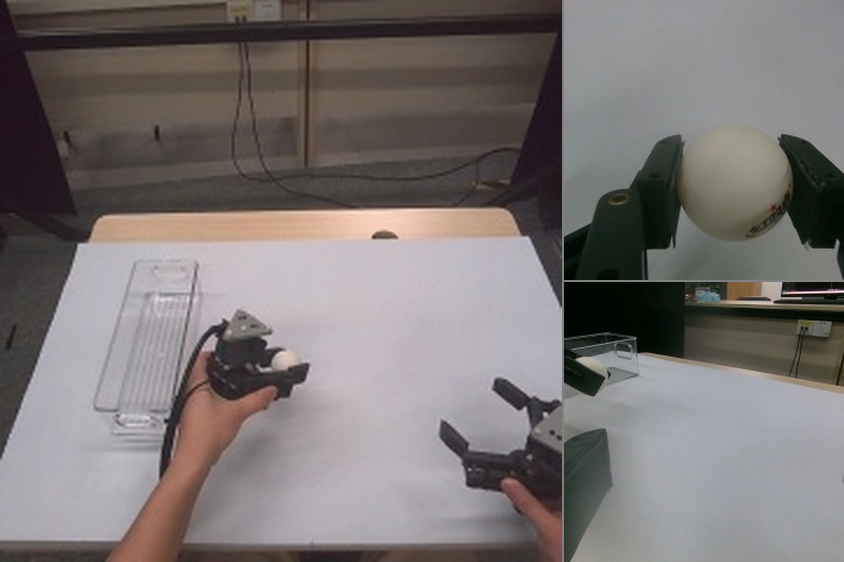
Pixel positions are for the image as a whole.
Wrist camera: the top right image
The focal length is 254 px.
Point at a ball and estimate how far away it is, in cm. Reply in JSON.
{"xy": [734, 181], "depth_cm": 6.7}
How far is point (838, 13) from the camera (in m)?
0.355
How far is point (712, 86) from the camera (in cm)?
22.1
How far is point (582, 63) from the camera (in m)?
0.207
